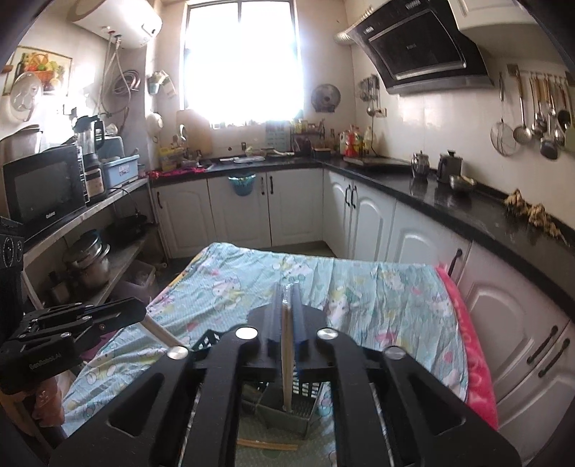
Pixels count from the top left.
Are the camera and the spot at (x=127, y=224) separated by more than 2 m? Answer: no
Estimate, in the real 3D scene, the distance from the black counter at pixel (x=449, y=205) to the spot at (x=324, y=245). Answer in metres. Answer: 1.19 m
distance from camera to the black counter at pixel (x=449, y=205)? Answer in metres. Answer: 0.57 m
